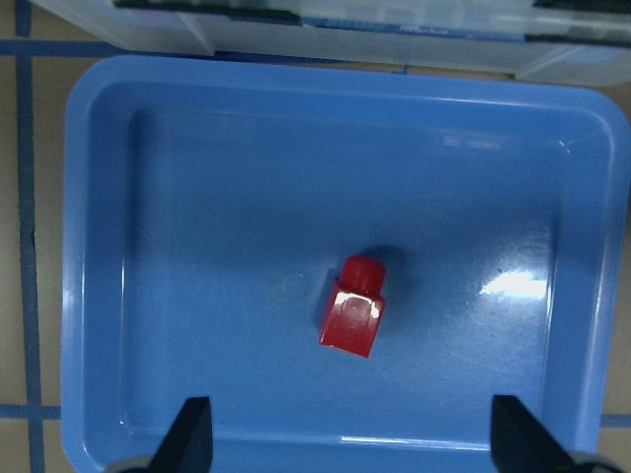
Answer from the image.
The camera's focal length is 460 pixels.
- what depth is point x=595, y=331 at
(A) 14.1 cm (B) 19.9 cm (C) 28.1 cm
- (C) 28.1 cm
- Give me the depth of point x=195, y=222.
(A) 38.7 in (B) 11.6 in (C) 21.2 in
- (B) 11.6 in
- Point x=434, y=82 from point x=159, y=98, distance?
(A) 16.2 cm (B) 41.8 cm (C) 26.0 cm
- (A) 16.2 cm
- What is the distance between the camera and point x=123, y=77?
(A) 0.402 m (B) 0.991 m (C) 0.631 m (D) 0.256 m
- (D) 0.256 m
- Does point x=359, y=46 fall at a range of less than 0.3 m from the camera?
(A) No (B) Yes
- (B) Yes
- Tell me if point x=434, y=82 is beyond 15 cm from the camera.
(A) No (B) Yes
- (B) Yes
